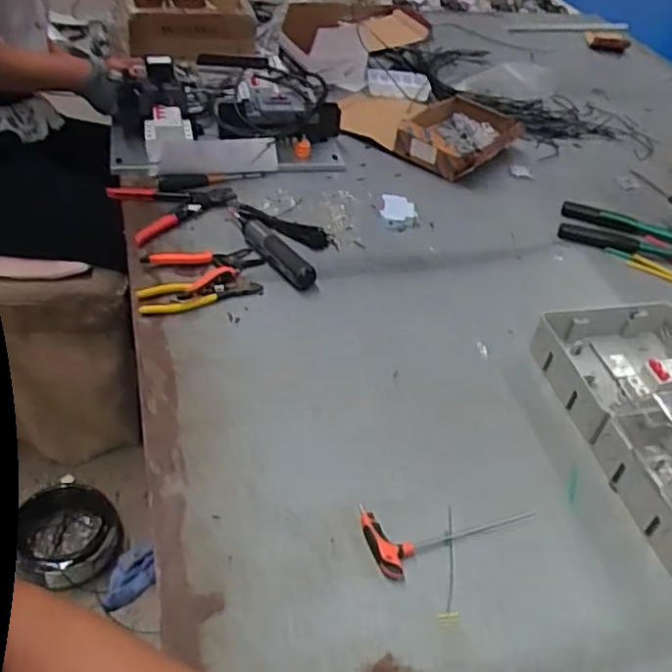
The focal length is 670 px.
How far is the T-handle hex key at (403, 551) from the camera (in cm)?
69.2
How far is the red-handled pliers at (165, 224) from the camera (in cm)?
107.1
